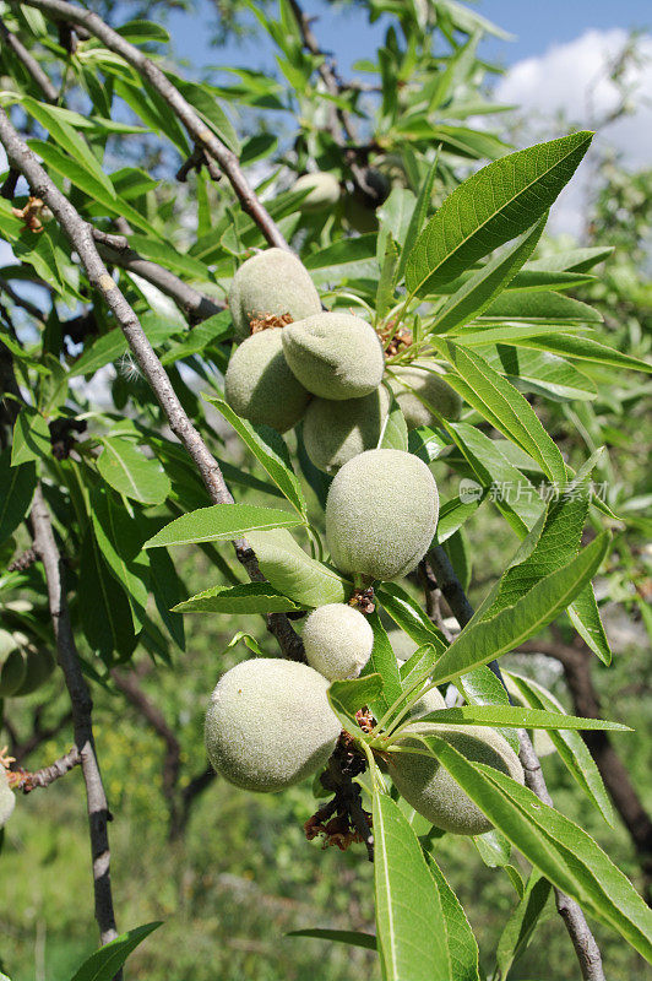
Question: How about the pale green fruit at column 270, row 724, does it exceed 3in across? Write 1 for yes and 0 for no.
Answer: 0

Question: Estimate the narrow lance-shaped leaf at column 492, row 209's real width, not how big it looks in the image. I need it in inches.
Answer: The narrow lance-shaped leaf at column 492, row 209: about 0.8in.

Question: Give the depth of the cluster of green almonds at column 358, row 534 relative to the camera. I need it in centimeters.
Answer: Approximately 28.1cm.

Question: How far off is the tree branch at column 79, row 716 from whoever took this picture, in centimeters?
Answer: 37.1cm from the camera.

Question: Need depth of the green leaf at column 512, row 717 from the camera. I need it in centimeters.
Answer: Somewhere near 25.4cm.

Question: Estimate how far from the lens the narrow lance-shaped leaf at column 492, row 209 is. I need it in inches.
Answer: Estimated at 11.2in.

